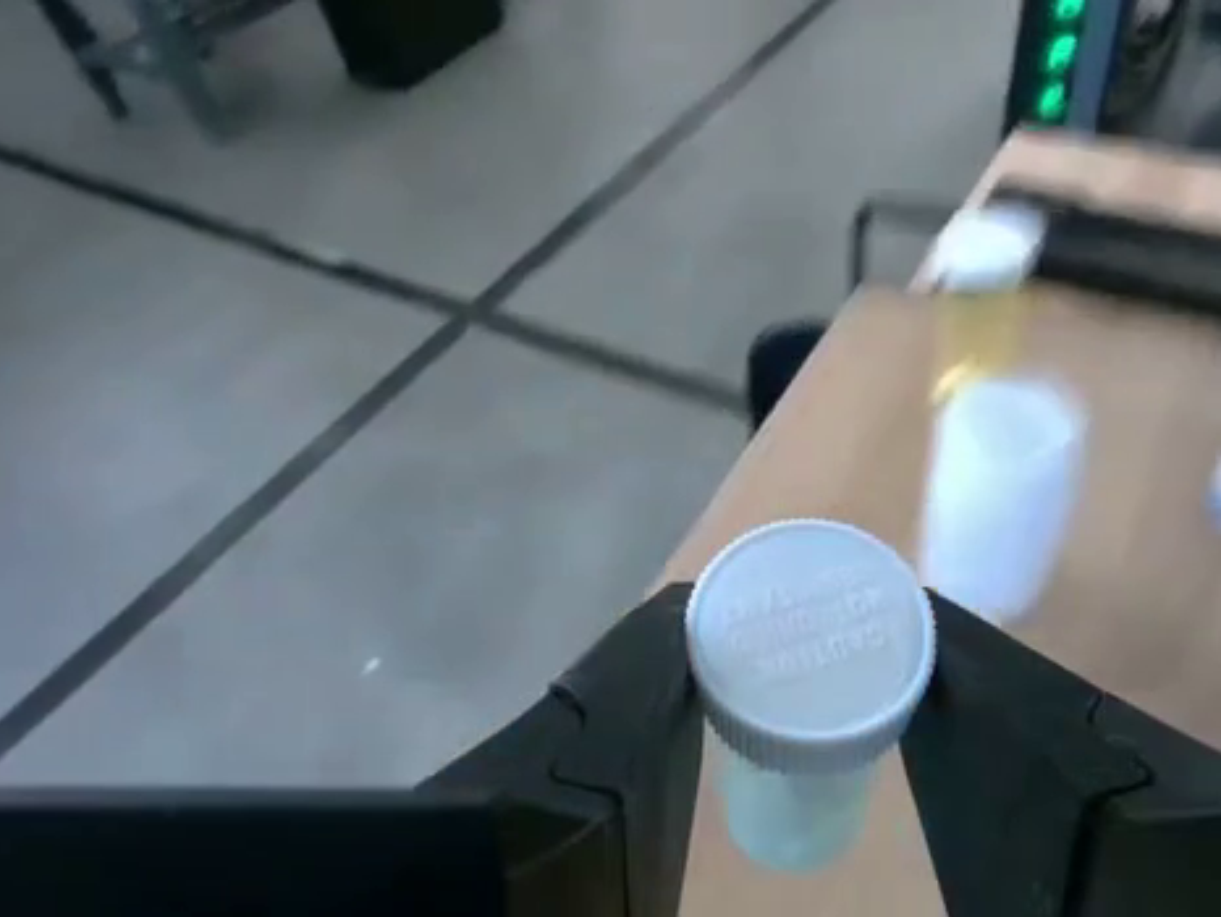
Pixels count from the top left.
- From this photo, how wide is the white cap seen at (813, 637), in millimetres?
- Something like 25 millimeters.
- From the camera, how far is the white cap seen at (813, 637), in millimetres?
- It's 85 millimeters away.
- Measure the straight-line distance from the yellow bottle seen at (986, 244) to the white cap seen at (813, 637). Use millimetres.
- Somewhere around 184 millimeters.
